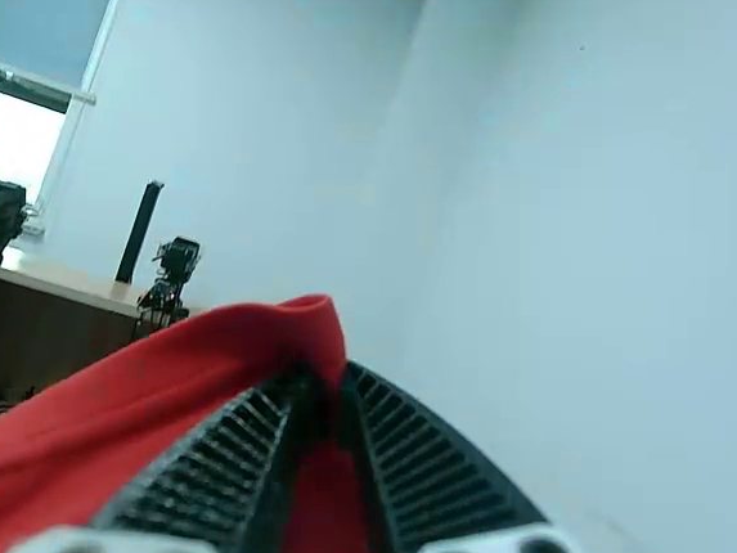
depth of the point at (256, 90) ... 2.13 m
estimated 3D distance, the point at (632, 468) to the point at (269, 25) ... 1.93 m
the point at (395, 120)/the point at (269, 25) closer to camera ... the point at (395, 120)
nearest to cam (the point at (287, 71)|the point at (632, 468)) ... the point at (632, 468)
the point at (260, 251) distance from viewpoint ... 2.08 m
